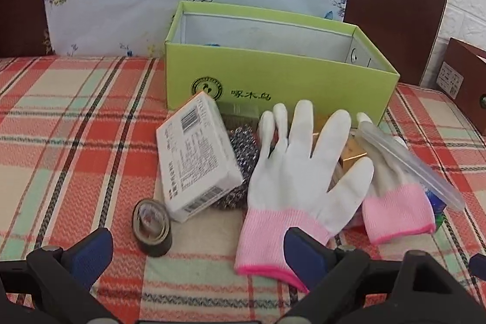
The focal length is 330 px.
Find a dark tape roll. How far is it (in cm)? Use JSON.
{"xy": [153, 226], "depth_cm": 24.4}
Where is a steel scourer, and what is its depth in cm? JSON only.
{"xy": [242, 146], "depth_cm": 28.4}
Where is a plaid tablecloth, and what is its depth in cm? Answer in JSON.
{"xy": [19, 137], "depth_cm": 32.9}
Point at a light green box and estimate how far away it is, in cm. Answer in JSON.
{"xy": [272, 76], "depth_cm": 34.0}
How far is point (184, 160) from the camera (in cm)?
27.7
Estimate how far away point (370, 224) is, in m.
0.241
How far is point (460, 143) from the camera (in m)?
0.378
